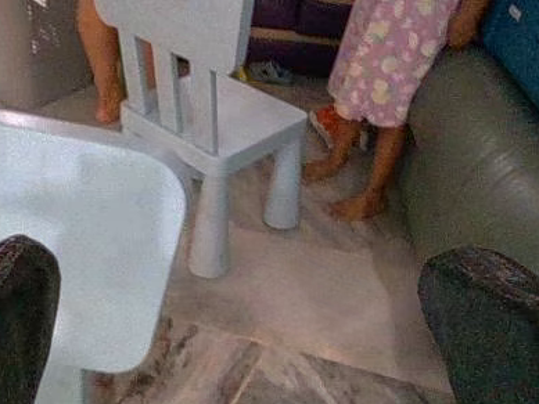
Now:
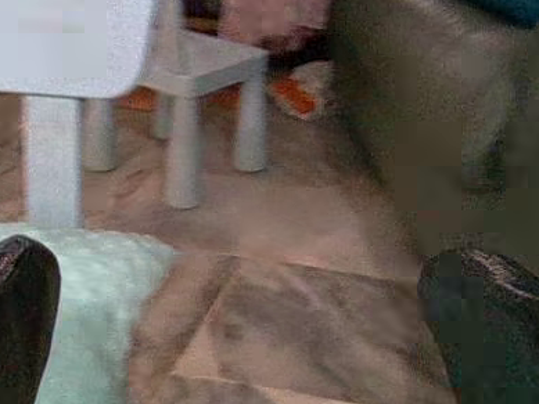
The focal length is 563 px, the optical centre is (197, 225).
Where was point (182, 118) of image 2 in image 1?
[211, 196]
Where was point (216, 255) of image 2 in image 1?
[236, 340]
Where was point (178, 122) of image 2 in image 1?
[207, 199]
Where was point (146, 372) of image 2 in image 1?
out of view
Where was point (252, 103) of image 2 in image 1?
[287, 165]
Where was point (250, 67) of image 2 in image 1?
[286, 134]
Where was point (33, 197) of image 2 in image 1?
out of view
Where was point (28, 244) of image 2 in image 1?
on the gripper
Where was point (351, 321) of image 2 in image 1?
out of view
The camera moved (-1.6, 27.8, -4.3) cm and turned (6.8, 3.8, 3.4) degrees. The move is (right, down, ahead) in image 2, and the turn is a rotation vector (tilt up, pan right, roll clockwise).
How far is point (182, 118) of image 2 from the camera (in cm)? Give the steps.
In image 1: (211, 196)
Lens distortion: small
Without the rotation = (211, 196) rotated by (-6.8, -3.8, -3.4) degrees = (174, 263)
Shift in y = 263 - 118 = 145 px
Pixels from centre = 263 - 225 = 38 px
Depth = (focal length × move down - pixels from centre × move ahead) / shift = (563 × 27.8 - 38 × (-4.3)) / 145 = (15651.4 - (-163.4)) / 145 = 15814.8 / 145 = 109.1 cm
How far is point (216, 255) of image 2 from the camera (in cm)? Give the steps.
In image 1: (236, 340)
Lens distortion: small
Without the rotation = (236, 340) rotated by (-6.8, -3.8, -3.4) degrees = (208, 410)
Shift in y = 410 - 255 = 155 px
Pixels from centre = 410 - 225 = 185 px
Depth = (focal length × move down - pixels from centre × move ahead) / shift = (563 × 27.8 - 185 × (-4.3)) / 155 = (15651.4 - (-795.5)) / 155 = 16446.9 / 155 = 106.1 cm
